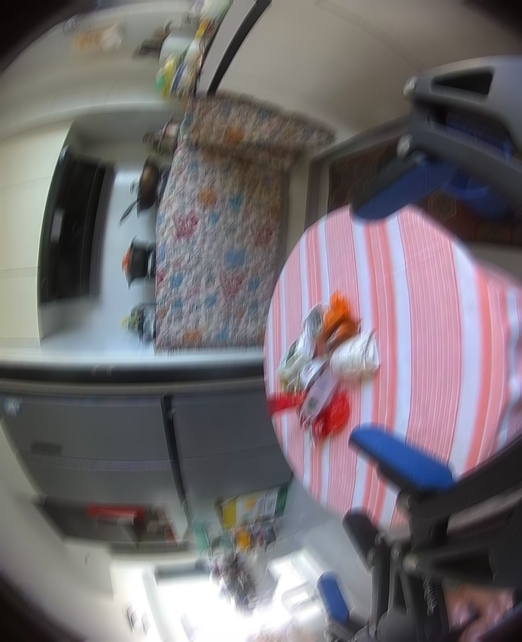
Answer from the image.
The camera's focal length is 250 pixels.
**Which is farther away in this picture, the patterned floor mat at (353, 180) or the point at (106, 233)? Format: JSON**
{"answer": "point at (106, 233)"}

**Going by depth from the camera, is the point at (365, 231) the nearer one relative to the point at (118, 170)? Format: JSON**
{"answer": true}

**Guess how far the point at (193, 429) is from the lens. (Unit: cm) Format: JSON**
{"answer_cm": 112.2}

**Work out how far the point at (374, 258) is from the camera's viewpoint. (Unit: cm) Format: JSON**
{"answer_cm": 39.1}

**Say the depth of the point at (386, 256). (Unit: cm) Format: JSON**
{"answer_cm": 36.7}

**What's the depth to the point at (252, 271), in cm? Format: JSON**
{"answer_cm": 112.4}

